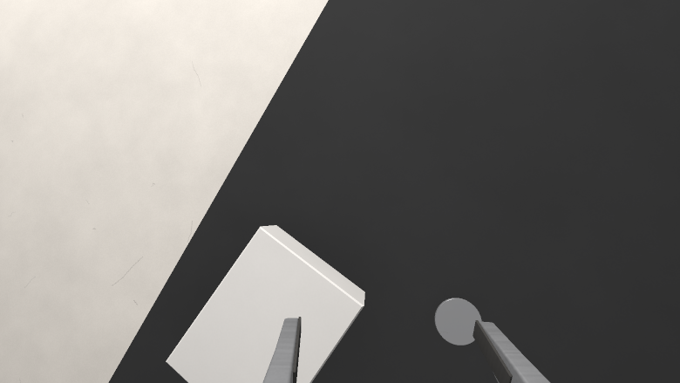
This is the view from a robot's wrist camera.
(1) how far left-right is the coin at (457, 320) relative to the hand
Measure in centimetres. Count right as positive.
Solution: +4.9
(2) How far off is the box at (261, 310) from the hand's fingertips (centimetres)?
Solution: 7.2
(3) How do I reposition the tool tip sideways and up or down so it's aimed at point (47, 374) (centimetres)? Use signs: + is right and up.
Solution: -19.9, -9.7
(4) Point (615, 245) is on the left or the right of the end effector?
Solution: right
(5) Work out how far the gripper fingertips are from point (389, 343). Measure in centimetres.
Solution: 7.6
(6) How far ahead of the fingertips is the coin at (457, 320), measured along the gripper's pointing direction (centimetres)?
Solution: 4.9
